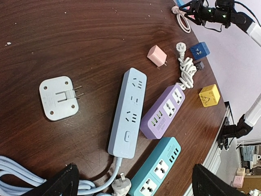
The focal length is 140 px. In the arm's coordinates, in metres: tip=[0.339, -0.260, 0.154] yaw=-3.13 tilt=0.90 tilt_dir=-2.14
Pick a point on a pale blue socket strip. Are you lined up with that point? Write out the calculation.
Pale blue socket strip: at (127, 119)
Spot straight below the gripper: (85, 153)
Error right in the picture ≈ 0.066 m
Error up in the picture ≈ 0.064 m
Picture right, in the arm's axes = (cos(yaw), sin(yaw)) = (cos(-3.13), sin(-3.13)) = (-1.000, -0.012)
Picture up, in the arm's axes = (-sin(yaw), cos(yaw)) = (0.012, -1.000)
Move = error right × picture right + error up × picture up = 0.066 × (-1.000, -0.012) + 0.064 × (0.012, -1.000) = (-0.065, -0.065) m
New position = tip + move = (0.339, -0.260) + (-0.065, -0.065) = (0.274, -0.325) m
Length of the move = √((-0.065)² + (-0.065)²) = 0.092 m
Lined up (within 0.02 m)? 0.092 ≥ 0.02, so no
